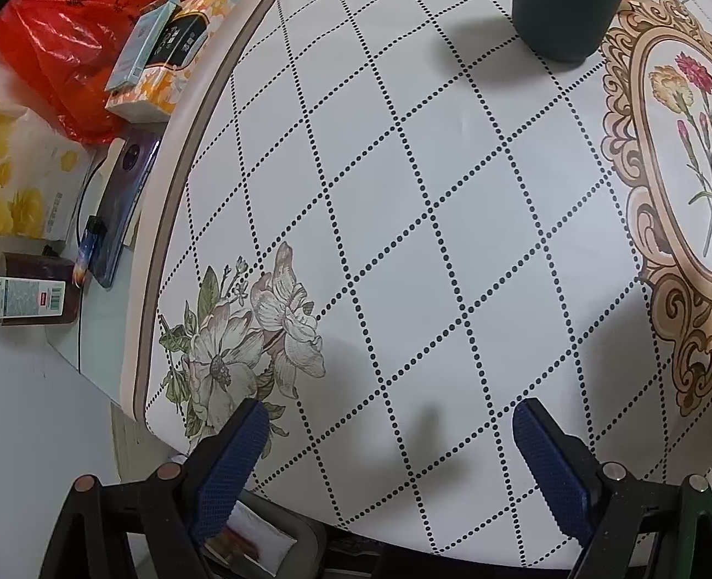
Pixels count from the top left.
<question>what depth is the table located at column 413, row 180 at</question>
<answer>0.193 meters.</answer>
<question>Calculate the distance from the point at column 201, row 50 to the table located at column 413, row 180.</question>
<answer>0.250 meters.</answer>
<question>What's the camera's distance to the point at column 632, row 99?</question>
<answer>0.149 meters.</answer>
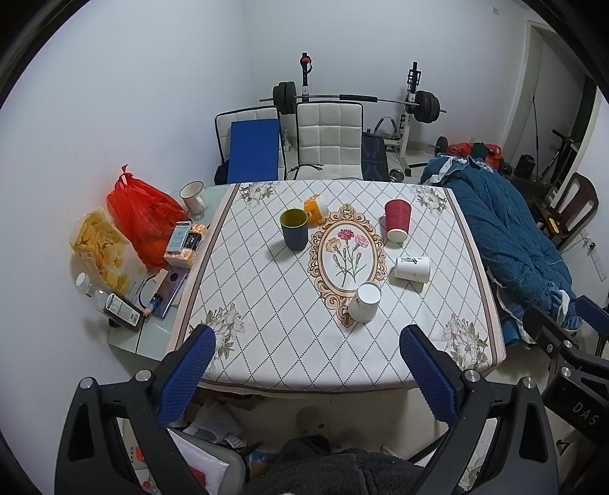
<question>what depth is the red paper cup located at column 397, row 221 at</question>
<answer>0.631 meters.</answer>
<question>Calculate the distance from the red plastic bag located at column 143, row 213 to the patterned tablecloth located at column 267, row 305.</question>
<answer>0.473 meters.</answer>
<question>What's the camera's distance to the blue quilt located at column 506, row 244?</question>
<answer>1.011 meters.</answer>
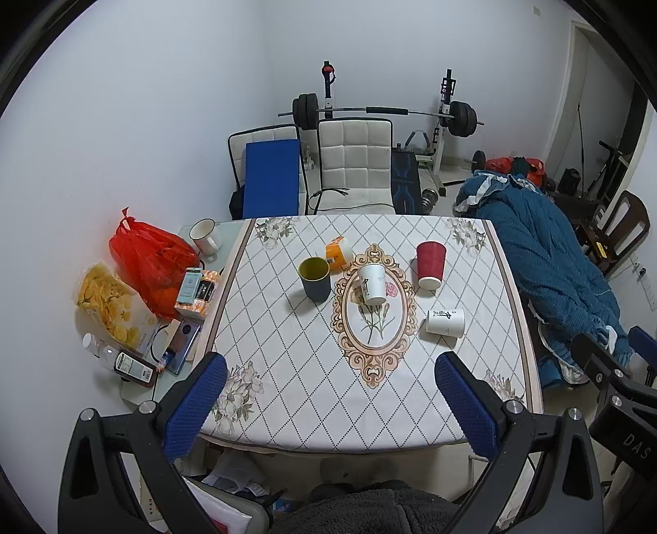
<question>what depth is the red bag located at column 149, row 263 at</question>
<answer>0.573 meters.</answer>
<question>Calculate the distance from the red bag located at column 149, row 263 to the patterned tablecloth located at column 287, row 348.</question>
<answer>0.454 meters.</answer>
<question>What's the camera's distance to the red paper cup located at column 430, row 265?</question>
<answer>0.616 meters.</answer>
